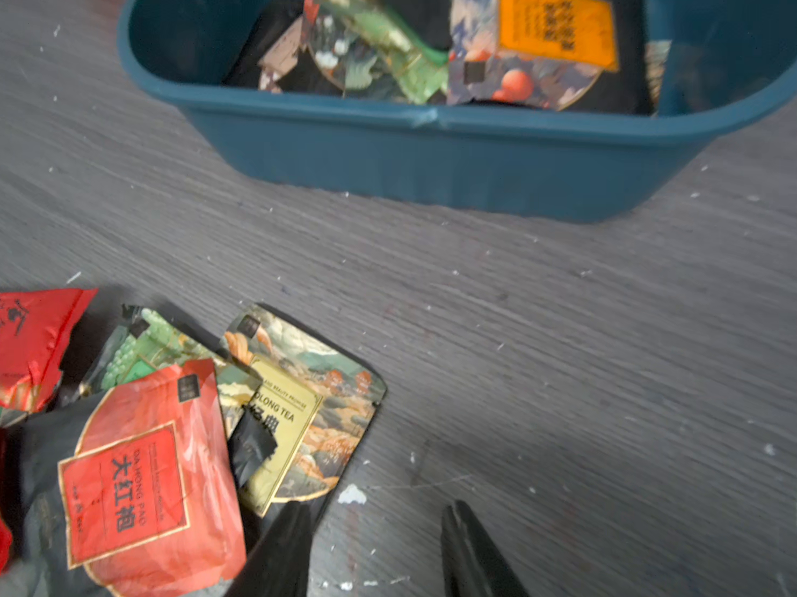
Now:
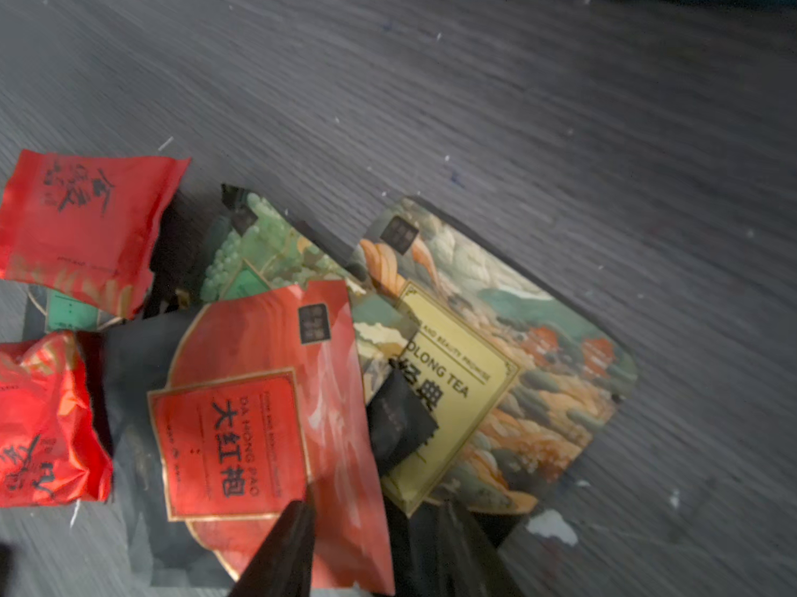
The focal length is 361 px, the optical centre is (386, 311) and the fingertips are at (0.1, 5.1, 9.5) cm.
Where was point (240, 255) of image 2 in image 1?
[135, 351]
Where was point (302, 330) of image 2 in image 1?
[179, 393]
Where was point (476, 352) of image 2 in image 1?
[297, 391]
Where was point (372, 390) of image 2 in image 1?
[231, 428]
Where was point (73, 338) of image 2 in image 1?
out of view
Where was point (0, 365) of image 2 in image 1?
out of view
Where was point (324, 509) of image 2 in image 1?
[194, 520]
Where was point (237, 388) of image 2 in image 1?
[132, 444]
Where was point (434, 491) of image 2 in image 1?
[278, 492]
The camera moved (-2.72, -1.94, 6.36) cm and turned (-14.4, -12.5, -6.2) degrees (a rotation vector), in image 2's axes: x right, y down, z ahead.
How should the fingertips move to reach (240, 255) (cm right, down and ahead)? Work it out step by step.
Same point in image 1: (135, 351)
Lens distortion: small, but non-square pixels can throw off triangulation
Estimated depth ~ 10.8 cm
Right of the camera = (x - centre x) * depth / focal length = (240 - 386) * 10.8 / 361 = -4.4 cm
Down from the camera = (y - centre y) * depth / focal length = (255 - 311) * 10.8 / 361 = -1.7 cm
From the fingertips = (right, down, depth) - fingertips = (-4.4, -1.7, 10.8) - (0.1, 5.1, 9.5) = (-4.5, -6.8, 1.3) cm
Would closing now pinch that exact spot? no
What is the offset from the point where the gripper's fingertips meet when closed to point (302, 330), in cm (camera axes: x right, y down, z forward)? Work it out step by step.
Same point in image 1: (179, 393)
Lens distortion: small, but non-square pixels can throw off triangulation
Estimated depth ~ 9.1 cm
Right of the camera = (x - centre x) * depth / focal length = (302 - 386) * 9.1 / 361 = -2.1 cm
Down from the camera = (y - centre y) * depth / focal length = (330 - 311) * 9.1 / 361 = 0.5 cm
From the fingertips = (right, down, depth) - fingertips = (-2.1, 0.5, 9.1) - (0.1, 5.1, 9.5) = (-2.2, -4.6, -0.4) cm
Would closing now pinch that exact spot? no
